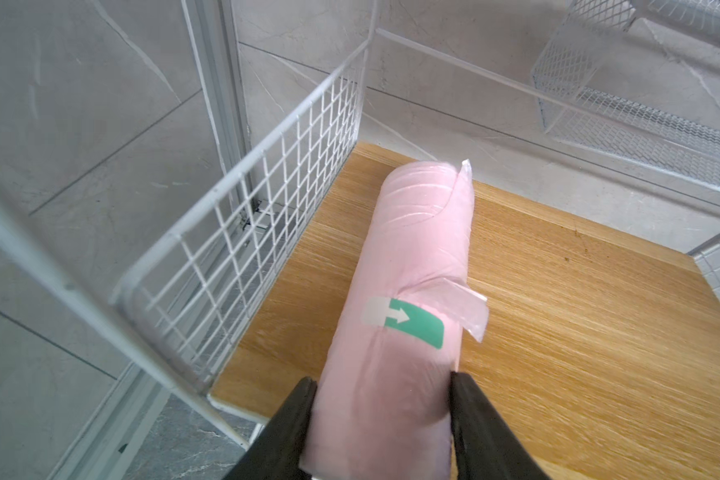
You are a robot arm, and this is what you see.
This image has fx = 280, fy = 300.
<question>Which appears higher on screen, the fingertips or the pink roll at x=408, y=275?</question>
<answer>the pink roll at x=408, y=275</answer>
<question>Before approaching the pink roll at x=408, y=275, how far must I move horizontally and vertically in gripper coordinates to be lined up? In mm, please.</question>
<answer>9 millimetres to the right, then 31 millimetres up</answer>
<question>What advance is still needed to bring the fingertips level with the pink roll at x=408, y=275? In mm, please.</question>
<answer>22 millimetres</answer>
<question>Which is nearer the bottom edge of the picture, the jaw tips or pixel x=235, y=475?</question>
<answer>pixel x=235, y=475</answer>
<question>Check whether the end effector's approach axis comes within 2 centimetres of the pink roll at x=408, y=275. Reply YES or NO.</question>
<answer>NO</answer>
